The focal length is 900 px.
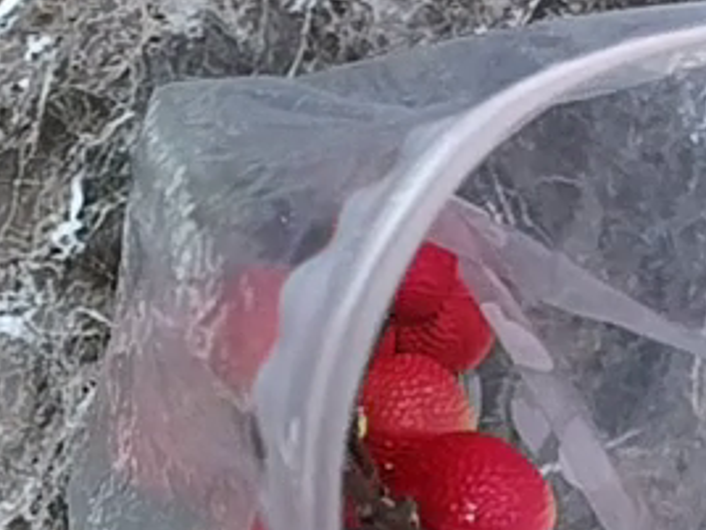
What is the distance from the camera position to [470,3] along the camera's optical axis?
442 millimetres

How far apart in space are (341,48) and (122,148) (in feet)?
0.38

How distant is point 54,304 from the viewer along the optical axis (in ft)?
1.06

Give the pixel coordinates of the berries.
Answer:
[457,502]

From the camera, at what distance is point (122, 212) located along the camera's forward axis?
341 mm

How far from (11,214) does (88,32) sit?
8.0 cm

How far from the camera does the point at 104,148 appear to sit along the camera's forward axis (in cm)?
34.0

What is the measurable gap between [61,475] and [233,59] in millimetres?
183

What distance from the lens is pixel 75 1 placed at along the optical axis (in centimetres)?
34.2

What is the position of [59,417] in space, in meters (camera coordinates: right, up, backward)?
(-0.108, -0.055, -0.317)

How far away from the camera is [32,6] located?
333 mm

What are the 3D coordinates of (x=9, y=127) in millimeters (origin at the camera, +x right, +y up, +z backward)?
(-130, 52, -323)

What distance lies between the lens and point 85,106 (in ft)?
1.11

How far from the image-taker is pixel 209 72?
36.7 cm

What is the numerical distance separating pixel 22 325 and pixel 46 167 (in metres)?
0.06
